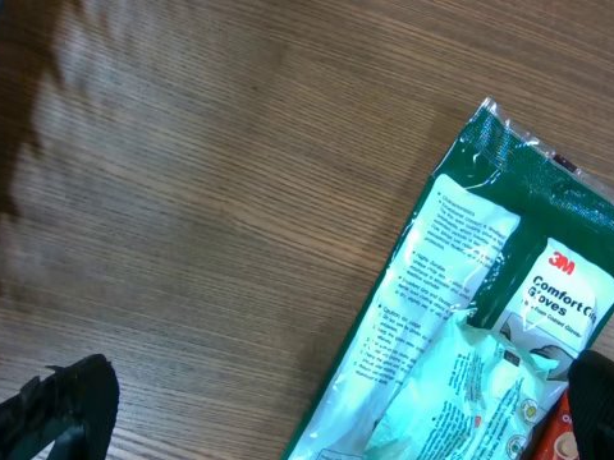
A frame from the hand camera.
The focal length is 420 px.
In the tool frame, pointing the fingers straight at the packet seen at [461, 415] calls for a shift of 0.053 m right and 0.095 m down.
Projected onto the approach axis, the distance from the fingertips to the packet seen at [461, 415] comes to 0.068 m.
